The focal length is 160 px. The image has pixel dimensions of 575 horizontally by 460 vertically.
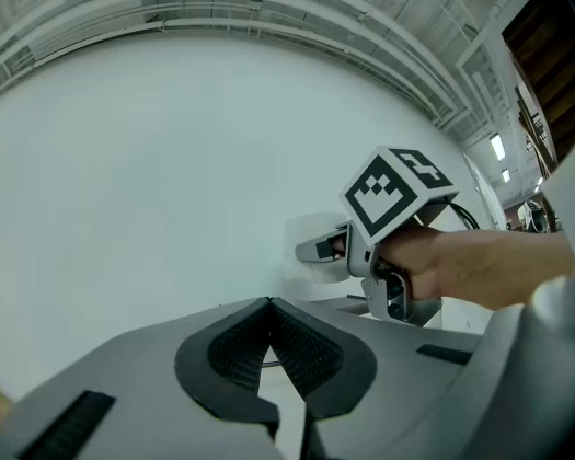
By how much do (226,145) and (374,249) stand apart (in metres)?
0.407

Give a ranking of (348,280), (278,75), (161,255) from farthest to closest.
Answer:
(278,75) > (348,280) > (161,255)

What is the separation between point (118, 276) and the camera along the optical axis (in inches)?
8.70

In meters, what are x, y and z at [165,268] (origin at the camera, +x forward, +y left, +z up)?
(0.261, 0.227, -0.077)

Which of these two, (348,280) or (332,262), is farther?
(348,280)

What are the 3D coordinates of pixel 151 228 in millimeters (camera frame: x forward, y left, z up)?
(267, 269, 0)

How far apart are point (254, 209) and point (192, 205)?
135mm

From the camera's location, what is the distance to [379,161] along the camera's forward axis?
0.409ft

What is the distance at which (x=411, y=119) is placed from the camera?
3.447ft

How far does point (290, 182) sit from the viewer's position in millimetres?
411

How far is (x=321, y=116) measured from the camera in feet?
1.851

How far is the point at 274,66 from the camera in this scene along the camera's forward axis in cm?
61.4

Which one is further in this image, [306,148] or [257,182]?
[306,148]

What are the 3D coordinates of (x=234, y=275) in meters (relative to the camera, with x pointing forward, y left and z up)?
(0.307, 0.101, -0.090)

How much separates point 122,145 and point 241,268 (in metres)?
0.452

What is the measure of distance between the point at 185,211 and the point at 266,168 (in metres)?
0.221

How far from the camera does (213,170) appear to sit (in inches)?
13.57

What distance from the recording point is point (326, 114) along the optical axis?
584mm

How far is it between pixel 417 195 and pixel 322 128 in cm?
55.7

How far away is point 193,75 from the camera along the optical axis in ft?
1.397

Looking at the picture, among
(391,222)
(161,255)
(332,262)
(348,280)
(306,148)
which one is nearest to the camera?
(391,222)

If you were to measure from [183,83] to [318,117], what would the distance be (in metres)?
0.524
